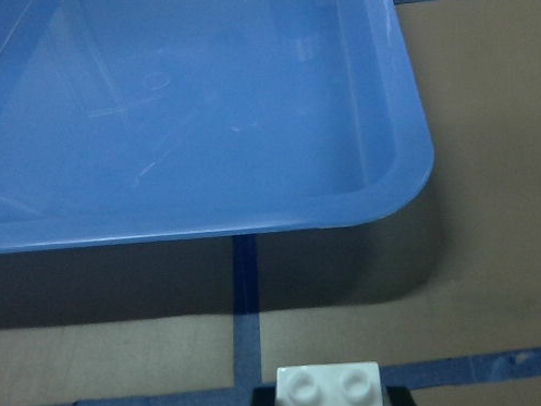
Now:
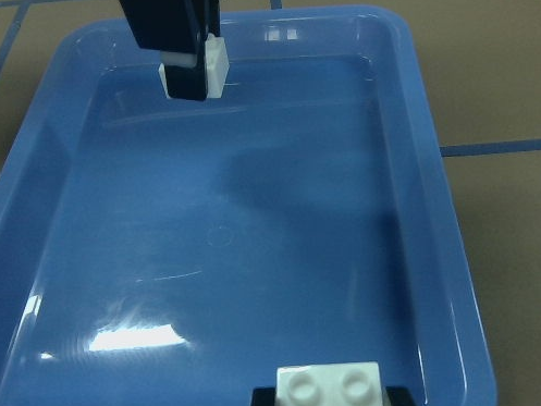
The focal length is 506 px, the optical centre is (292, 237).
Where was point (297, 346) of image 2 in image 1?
[231, 163]
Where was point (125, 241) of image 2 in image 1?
[61, 90]
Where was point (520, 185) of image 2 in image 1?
[478, 20]
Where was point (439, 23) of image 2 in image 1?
out of view
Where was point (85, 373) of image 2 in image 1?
[5, 198]
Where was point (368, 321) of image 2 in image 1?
[309, 138]
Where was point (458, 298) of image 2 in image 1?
[397, 84]
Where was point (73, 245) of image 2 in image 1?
[7, 96]
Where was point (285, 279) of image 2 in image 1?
[224, 109]
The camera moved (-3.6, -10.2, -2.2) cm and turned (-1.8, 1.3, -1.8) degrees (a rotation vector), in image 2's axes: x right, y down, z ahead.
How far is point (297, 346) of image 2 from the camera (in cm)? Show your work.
Match in image 1: (231, 163)
Lens distortion: small
With the camera's turn undone = (231, 163) rotated by (1.8, -1.3, 1.8) degrees = (222, 144)
Parallax in y = 144 - 346 = -202 px
Pixels from centre = 144 - 237 = -93 px
Depth = (focal length * move down - pixels from centre * move ahead) / parallax = (506 * (-10.2) - (-93) * (-2.2)) / (-202) = (-5161.2 - 204.6) / (-202) = -5365.8 / (-202) = 26.6 cm
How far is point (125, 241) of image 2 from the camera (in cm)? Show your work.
Match in image 1: (61, 90)
Lens distortion: small
With the camera's turn undone = (61, 90) rotated by (1.8, -1.3, 1.8) degrees = (50, 63)
Parallax in y = 63 - 241 = -178 px
Pixels from centre = 63 - 237 = -174 px
Depth = (focal length * move down - pixels from centre * move ahead) / parallax = (506 * (-10.2) - (-174) * (-2.2)) / (-178) = (-5161.2 - 382.8) / (-178) = -5544 / (-178) = 31.1 cm
